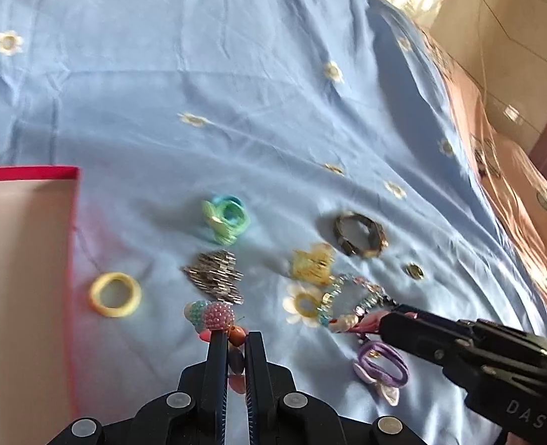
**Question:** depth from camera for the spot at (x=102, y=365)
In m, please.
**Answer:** 0.151 m

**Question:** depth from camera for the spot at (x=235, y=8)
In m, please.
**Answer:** 0.471 m

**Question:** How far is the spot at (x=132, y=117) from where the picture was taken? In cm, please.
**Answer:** 37.1 cm

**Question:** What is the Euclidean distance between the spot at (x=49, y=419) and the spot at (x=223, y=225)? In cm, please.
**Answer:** 19.9 cm

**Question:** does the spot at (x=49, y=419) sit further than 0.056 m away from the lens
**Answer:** yep

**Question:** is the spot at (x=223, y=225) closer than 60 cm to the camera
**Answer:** yep

